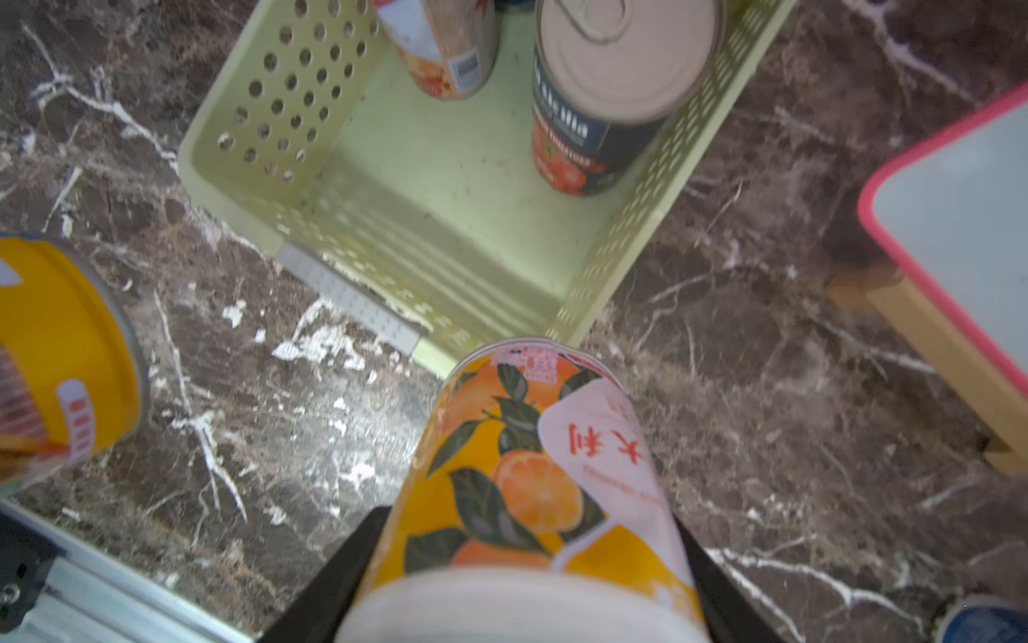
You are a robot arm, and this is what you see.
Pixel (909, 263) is 5.7 centimetres above the table.
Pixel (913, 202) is 7.2 centimetres above the table.
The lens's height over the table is 25.9 centimetres.
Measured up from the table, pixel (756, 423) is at 0.0 centimetres.
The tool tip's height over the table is 16.7 centimetres.
